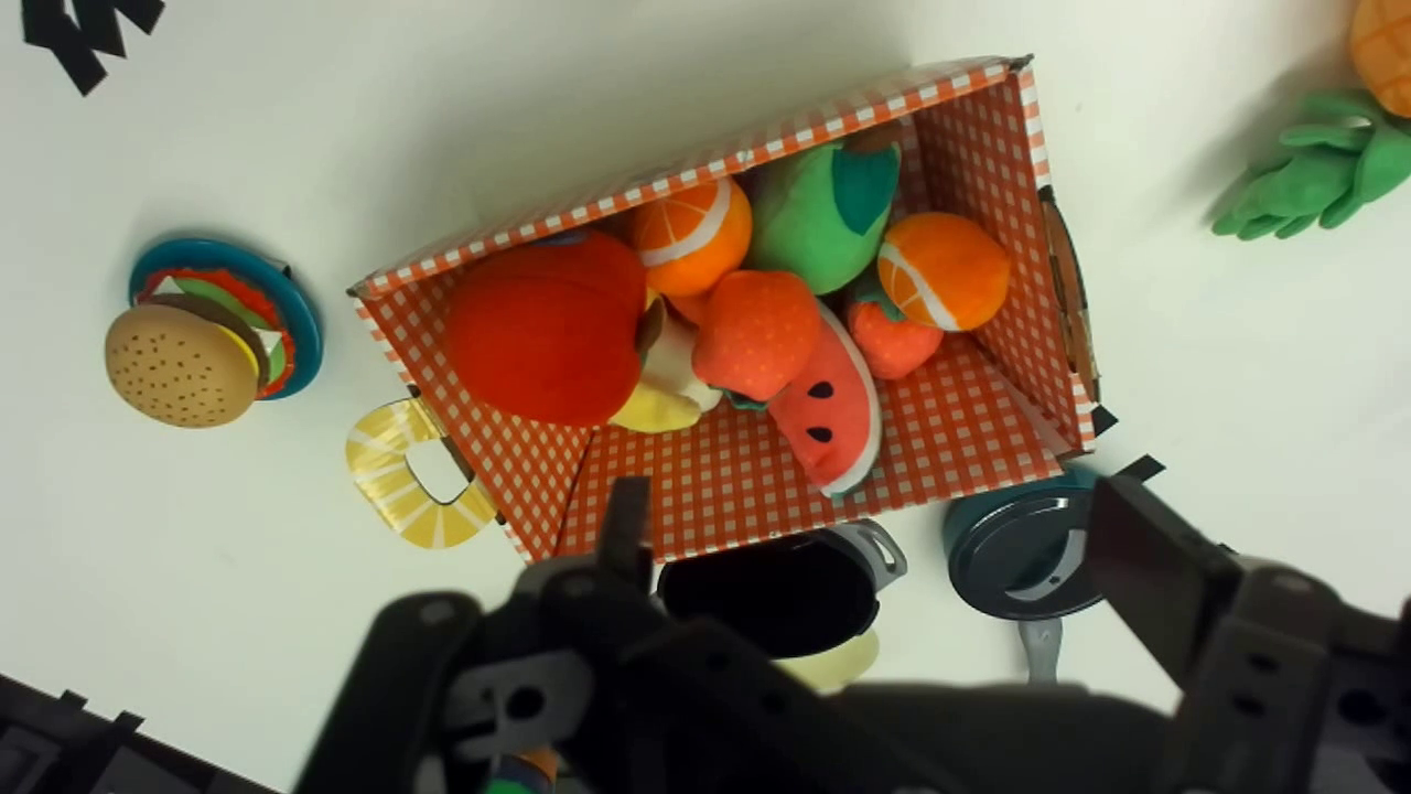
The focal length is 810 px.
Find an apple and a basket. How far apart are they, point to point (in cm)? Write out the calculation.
Apple: pixel (542, 331), depth: about 28.6 cm
Basket: pixel (672, 480), depth: about 43.3 cm
Difference in the image plane: about 7.8 cm
Depth difference = 43.3 - 28.6 = 14.7 cm
Straight-line distance = sqrt(difference in the image plane^2 + depth difference^2) = sqrt(7.8^2 + 14.7^2) = 16.6 cm
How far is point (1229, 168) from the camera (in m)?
0.39
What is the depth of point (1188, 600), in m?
0.12
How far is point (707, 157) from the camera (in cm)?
30.7
